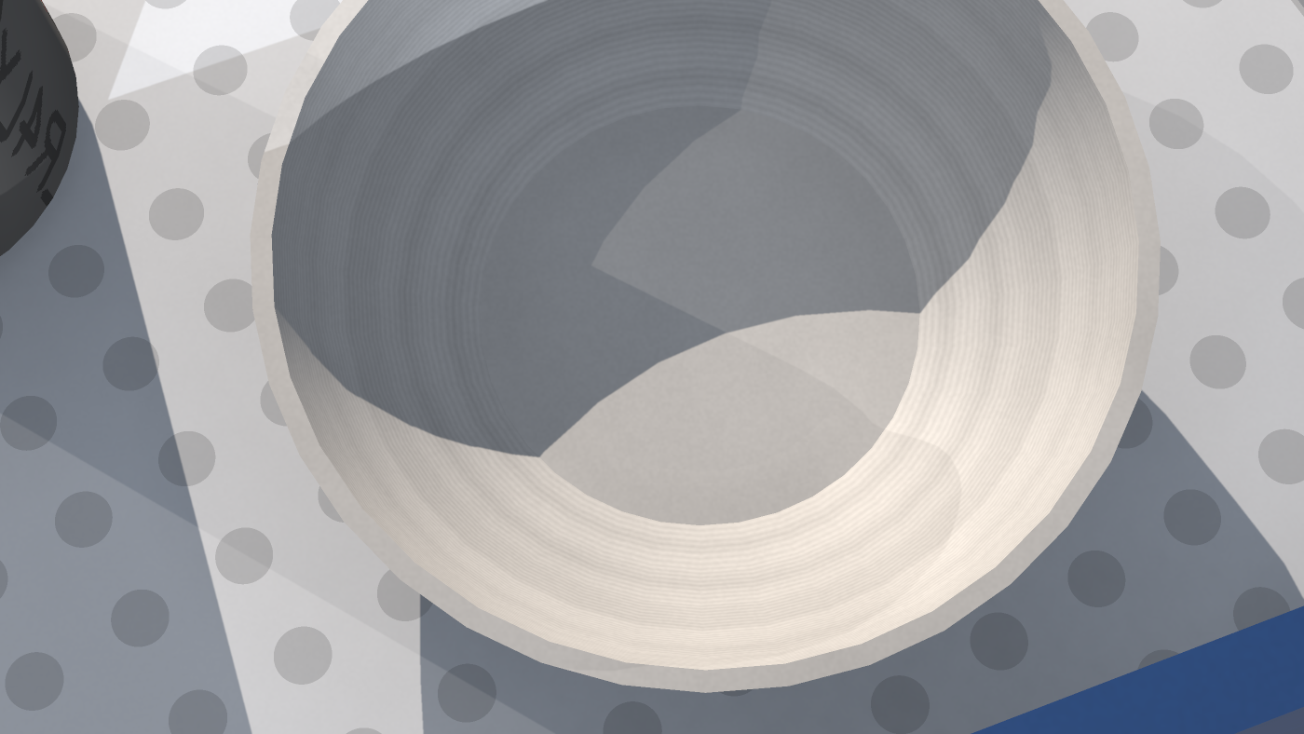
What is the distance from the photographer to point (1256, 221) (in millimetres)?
361

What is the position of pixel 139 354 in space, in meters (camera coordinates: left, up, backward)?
(0.079, 0.002, -0.354)

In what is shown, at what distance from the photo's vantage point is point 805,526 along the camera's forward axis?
340 millimetres

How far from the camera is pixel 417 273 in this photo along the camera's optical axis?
1.136 ft

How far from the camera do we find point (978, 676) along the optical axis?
1.117 feet

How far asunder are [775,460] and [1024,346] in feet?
0.133

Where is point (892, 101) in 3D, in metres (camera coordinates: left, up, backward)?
(-0.037, 0.041, -0.354)

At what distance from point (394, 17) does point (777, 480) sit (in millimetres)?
89

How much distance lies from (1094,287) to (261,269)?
0.118 metres

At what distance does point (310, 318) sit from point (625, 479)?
54 mm

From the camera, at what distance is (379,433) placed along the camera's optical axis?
1.079 ft

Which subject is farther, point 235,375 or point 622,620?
point 235,375

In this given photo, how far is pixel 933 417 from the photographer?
0.343m

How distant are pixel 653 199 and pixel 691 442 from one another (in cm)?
3.9

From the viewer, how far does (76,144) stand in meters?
0.364

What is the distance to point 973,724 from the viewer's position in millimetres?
338

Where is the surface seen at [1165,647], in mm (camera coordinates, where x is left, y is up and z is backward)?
(-76, -42, -342)

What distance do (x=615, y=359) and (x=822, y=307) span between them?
33 millimetres

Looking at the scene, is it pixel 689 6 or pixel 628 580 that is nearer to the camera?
pixel 628 580

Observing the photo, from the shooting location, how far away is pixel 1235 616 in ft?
1.126
